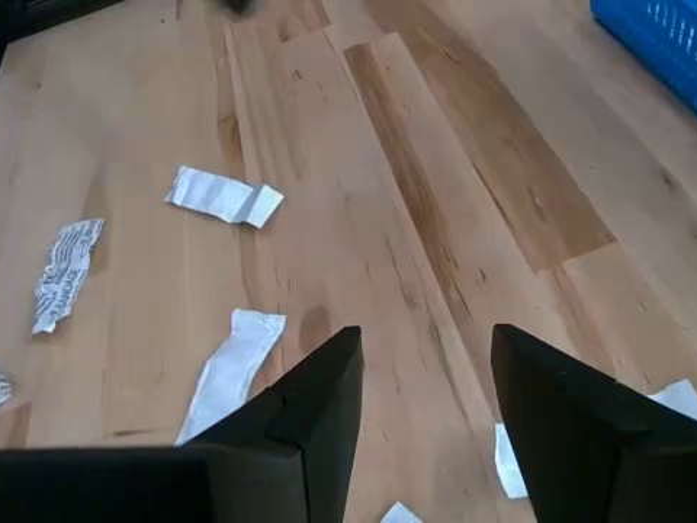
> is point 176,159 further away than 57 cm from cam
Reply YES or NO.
NO
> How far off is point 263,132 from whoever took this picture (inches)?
13.0 in
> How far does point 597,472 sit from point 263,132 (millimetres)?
307 mm
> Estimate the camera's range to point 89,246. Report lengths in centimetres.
31.2 cm
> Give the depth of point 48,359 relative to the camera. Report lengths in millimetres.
273 mm
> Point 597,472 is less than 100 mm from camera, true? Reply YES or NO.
YES
